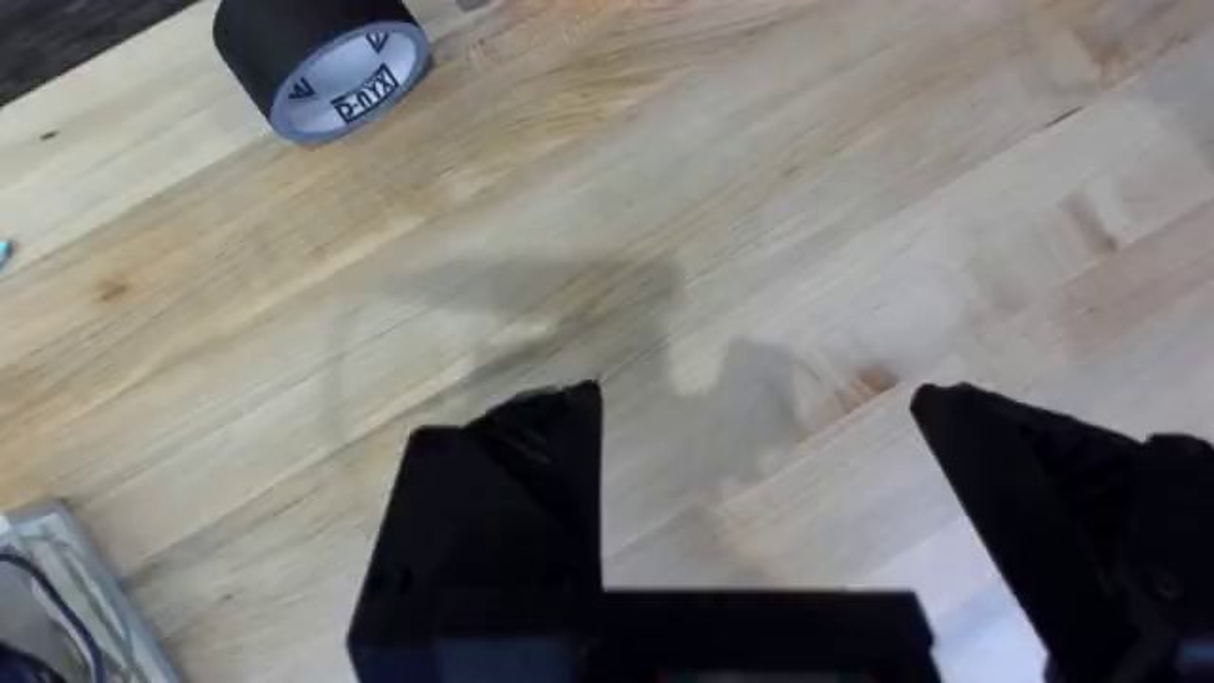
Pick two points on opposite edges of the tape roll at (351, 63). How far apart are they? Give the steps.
Actual size ≈ 9.8 cm
Opposite edges: (232, 71), (423, 71)
Size in the image = 423 − 232 = 191 px
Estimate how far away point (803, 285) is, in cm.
42.2
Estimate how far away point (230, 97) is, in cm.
40.6
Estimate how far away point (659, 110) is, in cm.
41.8
